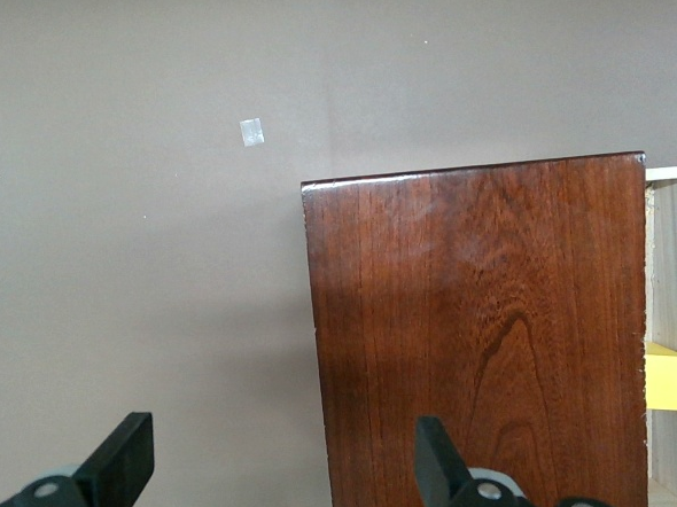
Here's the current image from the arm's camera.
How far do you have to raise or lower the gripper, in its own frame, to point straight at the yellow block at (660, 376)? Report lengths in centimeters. It's 6.1 centimeters down in the gripper's frame.
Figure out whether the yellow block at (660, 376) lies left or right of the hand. Right, as far as I can tell.
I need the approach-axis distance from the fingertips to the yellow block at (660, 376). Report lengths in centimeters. 21.6 centimeters along the approach axis.
